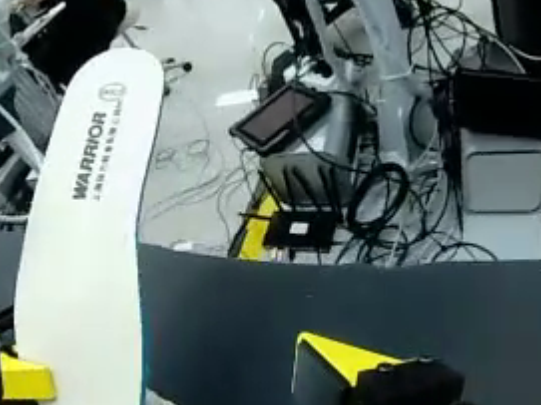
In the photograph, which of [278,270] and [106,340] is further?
[278,270]

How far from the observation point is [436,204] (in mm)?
1076

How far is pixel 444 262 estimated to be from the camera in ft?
0.951

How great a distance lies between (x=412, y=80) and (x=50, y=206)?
1.001m

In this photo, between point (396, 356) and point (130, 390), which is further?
point (396, 356)

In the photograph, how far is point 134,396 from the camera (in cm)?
18.2

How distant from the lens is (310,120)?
1.145 metres

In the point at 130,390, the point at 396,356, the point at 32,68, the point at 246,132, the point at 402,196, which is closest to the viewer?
the point at 130,390

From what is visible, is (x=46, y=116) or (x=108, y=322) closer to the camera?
(x=108, y=322)

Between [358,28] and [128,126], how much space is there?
208.3 cm

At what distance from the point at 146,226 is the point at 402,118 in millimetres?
1082

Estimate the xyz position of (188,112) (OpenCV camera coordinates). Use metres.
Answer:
(-0.416, -0.469, 2.132)

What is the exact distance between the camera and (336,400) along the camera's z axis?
0.084 m

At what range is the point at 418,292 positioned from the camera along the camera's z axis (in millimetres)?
283

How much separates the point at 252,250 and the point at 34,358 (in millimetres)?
1088

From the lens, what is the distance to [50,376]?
19.3 centimetres

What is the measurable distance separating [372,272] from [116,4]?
222.3 centimetres

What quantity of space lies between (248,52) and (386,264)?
5.513 feet

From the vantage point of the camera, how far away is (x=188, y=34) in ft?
9.428

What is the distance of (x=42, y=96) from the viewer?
1820 millimetres

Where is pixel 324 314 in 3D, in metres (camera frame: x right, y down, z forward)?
(0.042, 0.080, 0.299)

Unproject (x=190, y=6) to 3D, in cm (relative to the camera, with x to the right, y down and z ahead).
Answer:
(-60.3, -166.3, 327.3)

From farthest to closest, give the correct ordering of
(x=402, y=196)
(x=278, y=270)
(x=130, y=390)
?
(x=402, y=196), (x=278, y=270), (x=130, y=390)
